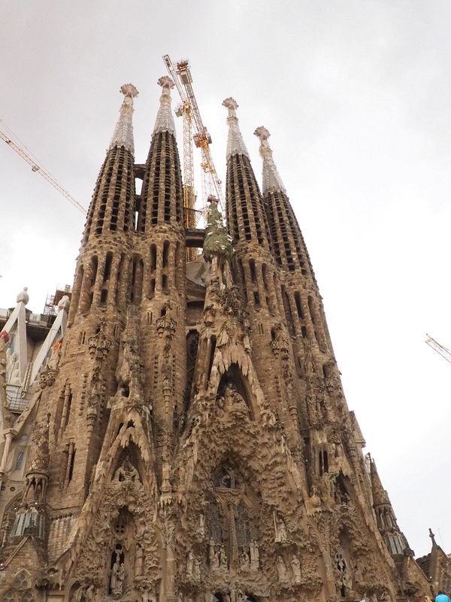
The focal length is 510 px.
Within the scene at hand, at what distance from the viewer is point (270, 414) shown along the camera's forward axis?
74.7ft

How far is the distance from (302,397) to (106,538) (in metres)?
12.5

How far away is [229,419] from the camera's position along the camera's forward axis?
22375 mm

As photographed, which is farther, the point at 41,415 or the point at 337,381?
the point at 337,381

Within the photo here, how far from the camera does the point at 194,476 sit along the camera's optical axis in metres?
20.3

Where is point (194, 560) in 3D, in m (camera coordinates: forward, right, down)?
(19.11, -1.17, 9.74)

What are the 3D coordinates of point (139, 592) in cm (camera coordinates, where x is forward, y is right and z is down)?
(1766, -299, 1012)

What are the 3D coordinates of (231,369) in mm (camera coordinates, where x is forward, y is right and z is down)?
(24406, 307, 3303)

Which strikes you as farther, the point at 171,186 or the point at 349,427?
the point at 171,186

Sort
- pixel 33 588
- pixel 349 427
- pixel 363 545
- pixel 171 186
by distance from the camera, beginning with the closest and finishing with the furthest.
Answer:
pixel 33 588 → pixel 363 545 → pixel 349 427 → pixel 171 186

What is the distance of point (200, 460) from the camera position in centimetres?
2086

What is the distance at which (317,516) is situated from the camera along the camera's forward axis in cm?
2081

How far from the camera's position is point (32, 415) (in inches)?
974

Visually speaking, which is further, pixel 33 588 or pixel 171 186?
pixel 171 186

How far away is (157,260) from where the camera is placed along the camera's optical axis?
28188 mm

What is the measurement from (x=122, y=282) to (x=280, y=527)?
553 inches

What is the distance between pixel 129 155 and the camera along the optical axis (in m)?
34.0

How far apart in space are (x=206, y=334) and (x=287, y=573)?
428 inches

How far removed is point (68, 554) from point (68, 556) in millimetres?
68

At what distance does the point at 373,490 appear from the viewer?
25641 millimetres

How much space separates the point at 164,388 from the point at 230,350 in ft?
12.0

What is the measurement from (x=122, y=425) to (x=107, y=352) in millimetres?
3939

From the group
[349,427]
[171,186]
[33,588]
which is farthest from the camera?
[171,186]
